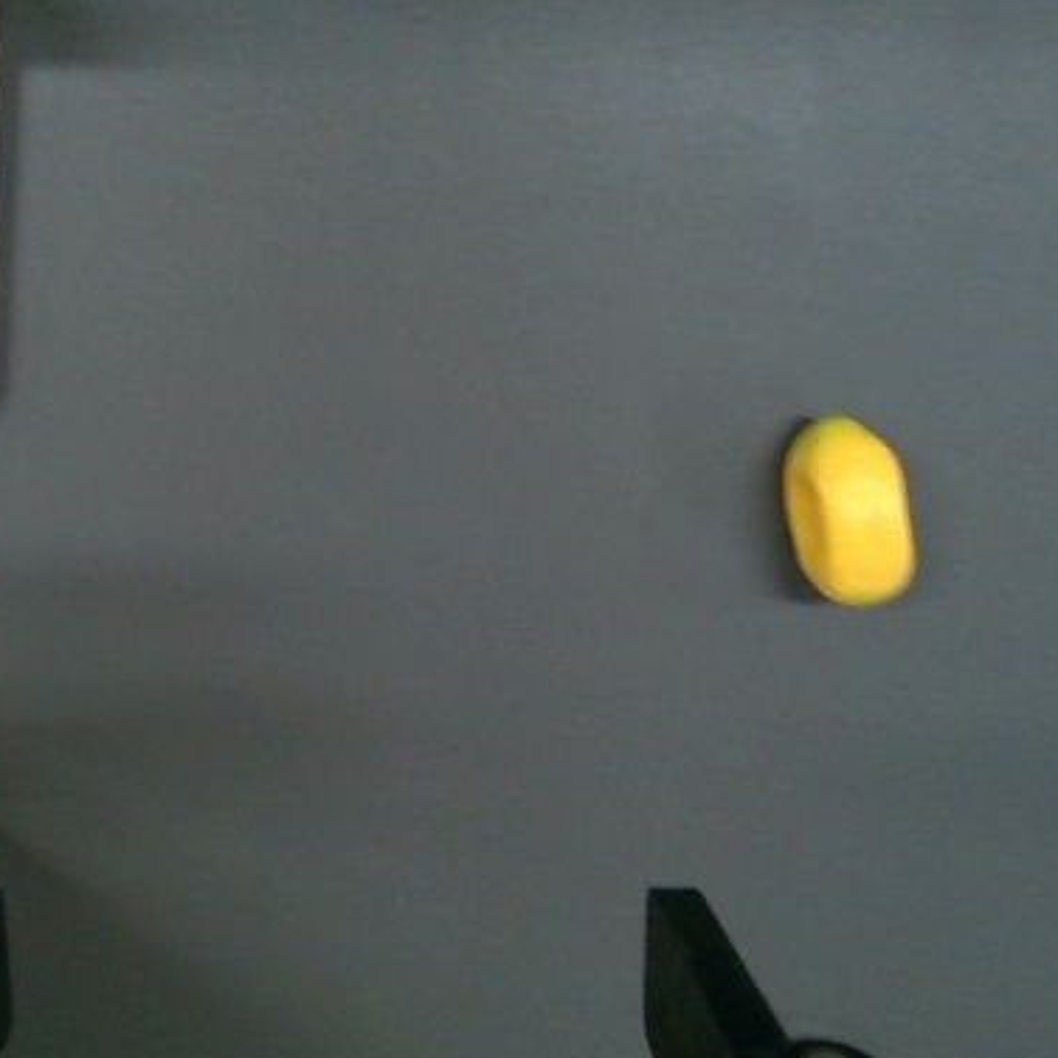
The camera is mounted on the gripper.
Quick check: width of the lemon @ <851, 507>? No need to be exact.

about 53 millimetres

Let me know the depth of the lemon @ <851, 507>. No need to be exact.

about 457 millimetres

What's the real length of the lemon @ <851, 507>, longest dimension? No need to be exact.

about 84 millimetres

